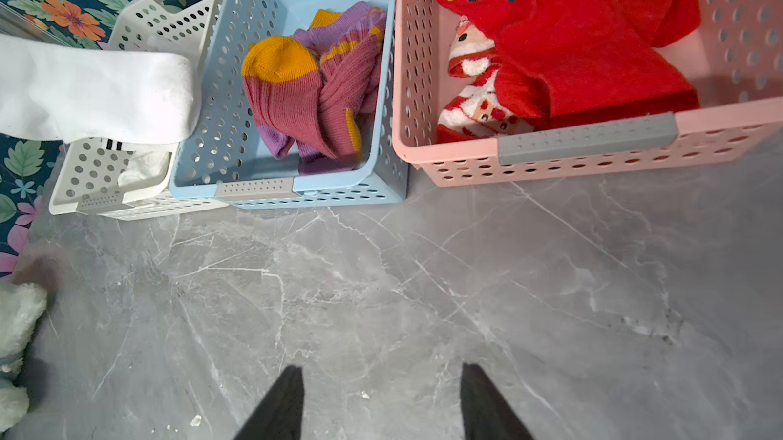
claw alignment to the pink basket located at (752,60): right: 22 centimetres, up: 7 centimetres
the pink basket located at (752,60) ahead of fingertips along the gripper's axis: 14 centimetres
